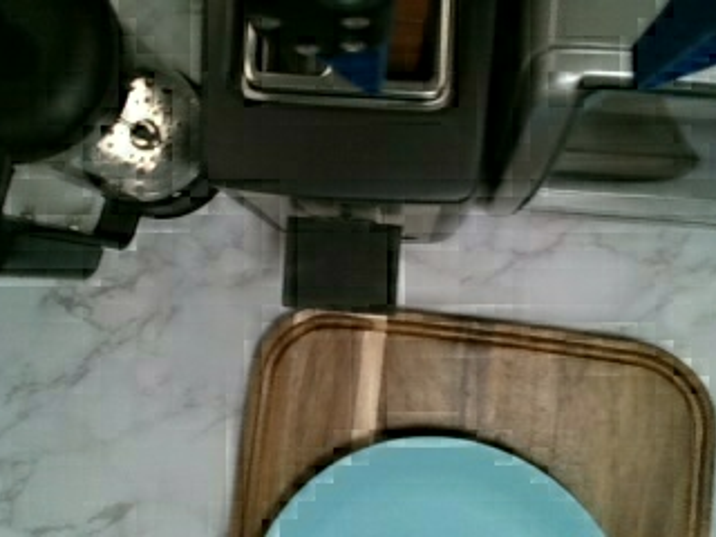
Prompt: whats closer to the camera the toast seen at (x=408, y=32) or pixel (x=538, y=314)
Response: The toast seen at (x=408, y=32).

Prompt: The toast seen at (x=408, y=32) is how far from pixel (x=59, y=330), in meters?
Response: It comes to 0.352 m.

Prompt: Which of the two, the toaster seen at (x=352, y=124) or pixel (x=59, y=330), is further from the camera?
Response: Pixel (x=59, y=330) is further away.

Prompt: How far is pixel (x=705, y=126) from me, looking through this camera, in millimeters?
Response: Approximately 298 mm.

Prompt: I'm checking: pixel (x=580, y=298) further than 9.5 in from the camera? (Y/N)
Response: Y

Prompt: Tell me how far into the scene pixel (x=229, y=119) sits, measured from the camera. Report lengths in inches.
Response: Roughly 12.7 in from the viewpoint.

